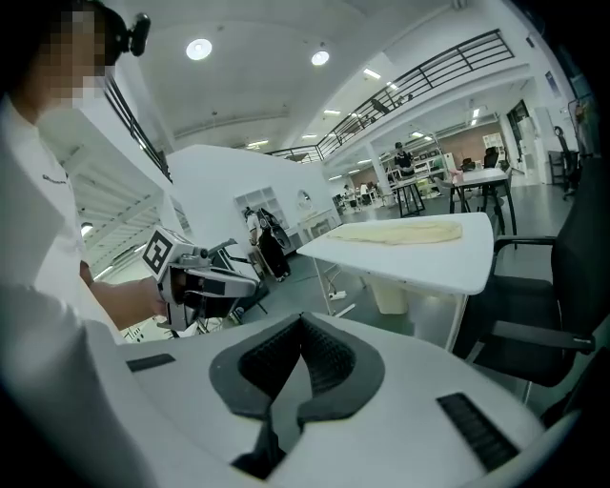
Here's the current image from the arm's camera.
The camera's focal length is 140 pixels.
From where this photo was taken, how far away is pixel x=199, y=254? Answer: 22 cm
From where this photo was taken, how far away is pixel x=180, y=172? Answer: 259 cm
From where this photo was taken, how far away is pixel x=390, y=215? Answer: 367 cm
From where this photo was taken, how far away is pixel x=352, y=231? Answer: 109 cm
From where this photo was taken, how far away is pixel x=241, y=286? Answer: 19 cm
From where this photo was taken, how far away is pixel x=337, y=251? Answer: 85 cm
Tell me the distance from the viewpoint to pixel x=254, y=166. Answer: 340 cm
